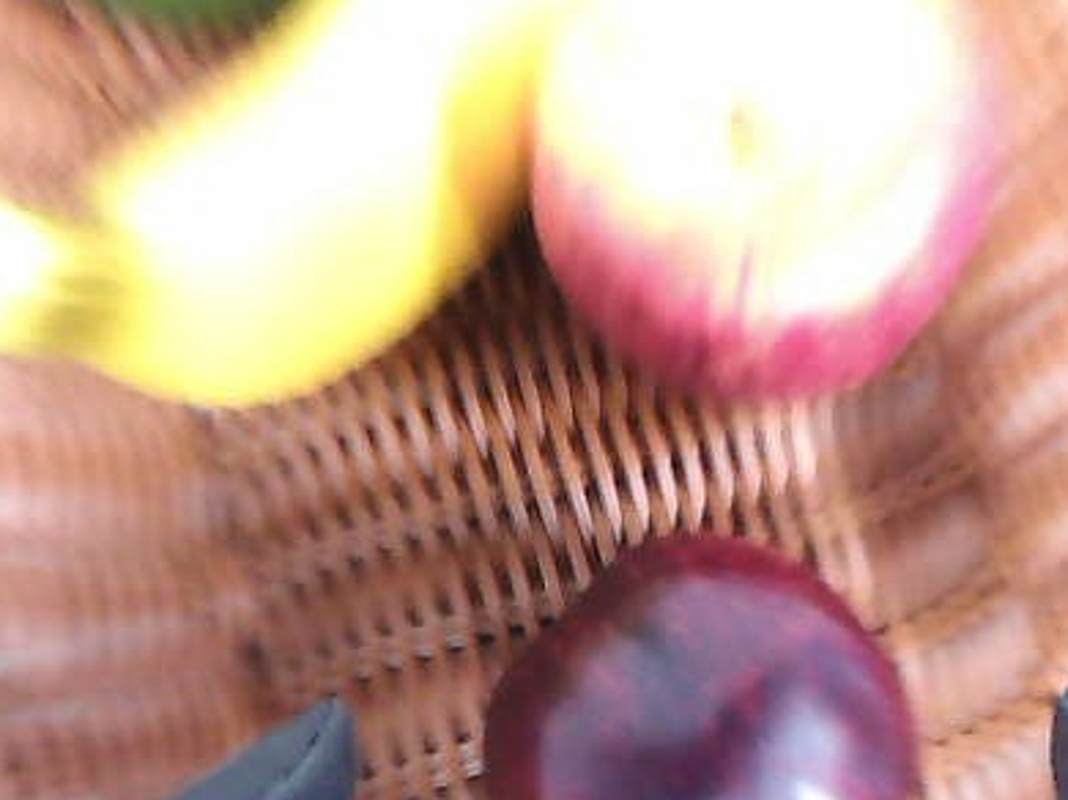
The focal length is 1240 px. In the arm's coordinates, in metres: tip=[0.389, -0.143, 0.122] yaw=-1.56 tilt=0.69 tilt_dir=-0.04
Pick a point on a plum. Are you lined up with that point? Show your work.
Plum: pixel (702, 754)
Spot straight below the gripper: (707, 756)
Offset right in the image ≈ 0.000 m
Offset up in the image ≈ 0.000 m
Image right, in the arm's axes = (cos(yaw), sin(yaw)) = (cos(-1.56), sin(-1.56)) = (0.011, -1.000)
Image up, in the arm's axes = (-sin(yaw), cos(yaw)) = (1.000, 0.011)
Move = offset right × image right + offset up × image up = 0.000 × (0.011, -1.000) + 0.000 × (1.000, 0.011) = (0.000, 0.000) m
Goal = tip + move = (0.389, -0.143) + (0.000, 0.000) = (0.389, -0.143) m
Distance to move = √(0.000² + 0.000²) = 0.000 m
Lined up (within 0.02 m)? 0.000 < 0.02, so yes
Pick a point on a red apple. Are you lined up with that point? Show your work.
Red apple: pixel (757, 132)
Spot straight below the gripper: (707, 756)
Offset right in the image ≈ 0.008 m
Offset up in the image ≈ 0.082 m
Image right, in the arm's axes = (cos(yaw), sin(yaw)) = (cos(-1.56), sin(-1.56)) = (0.011, -1.000)
Image up, in the arm's axes = (-sin(yaw), cos(yaw)) = (1.000, 0.011)
Move = offset right × image right + offset up × image up = 0.008 × (0.011, -1.000) + 0.082 × (1.000, 0.011) = (0.082, -0.007) m
Goal = tip + move = (0.389, -0.143) + (0.082, -0.007) = (0.471, -0.150) m
Distance to move = √(0.082² + (-0.007)²) = 0.082 m
Lined up (within 0.02 m)? 0.082 ≥ 0.02, so no
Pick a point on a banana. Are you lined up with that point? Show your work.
Banana: pixel (280, 184)
Spot straight below the gripper: (707, 756)
Offset right in the image ≈ -0.058 m
Offset up in the image ≈ 0.078 m
Image right, in the arm's axes = (cos(yaw), sin(yaw)) = (cos(-1.56), sin(-1.56)) = (0.011, -1.000)
Image up, in the arm's axes = (-sin(yaw), cos(yaw)) = (1.000, 0.011)
Move = offset right × image right + offset up × image up = -0.058 × (0.011, -1.000) + 0.078 × (1.000, 0.011) = (0.077, 0.059) m
Goal = tip + move = (0.389, -0.143) + (0.077, 0.059) = (0.466, -0.084) m
Distance to move = √(0.077² + 0.059²) = 0.097 m
Lined up (within 0.02 m)? 0.097 ≥ 0.02, so no
